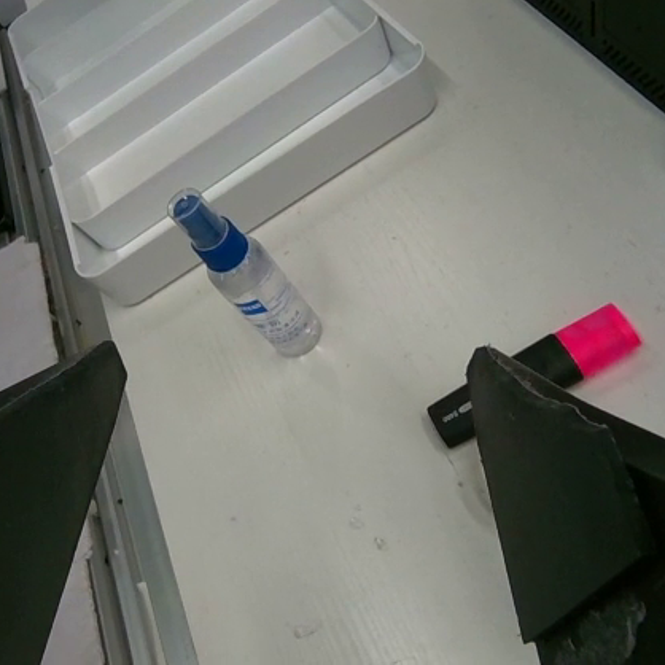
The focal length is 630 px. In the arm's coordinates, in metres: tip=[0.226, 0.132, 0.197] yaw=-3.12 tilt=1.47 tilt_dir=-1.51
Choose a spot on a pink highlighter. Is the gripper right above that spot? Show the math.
Pink highlighter: pixel (568, 355)
Spot straight below the gripper: (431, 527)
Error right in the image ≈ 0.076 m
Error up in the image ≈ 0.069 m
Image right, in the arm's axes = (cos(yaw), sin(yaw)) = (cos(-3.12), sin(-3.12)) = (-1.000, -0.022)
Image up, in the arm's axes = (-sin(yaw), cos(yaw)) = (0.022, -1.000)
Move = error right * image right + error up * image up = 0.076 * (-1.000, -0.022) + 0.069 * (0.022, -1.000) = (-0.074, -0.071) m
New position = tip + move = (0.226, 0.132) + (-0.074, -0.071) = (0.152, 0.061) m
Length of the move = sqrt((-0.074)^2 + (-0.071)^2) = 0.103 m
Lined up (within 0.02 m)? 0.103 >= 0.02, so no
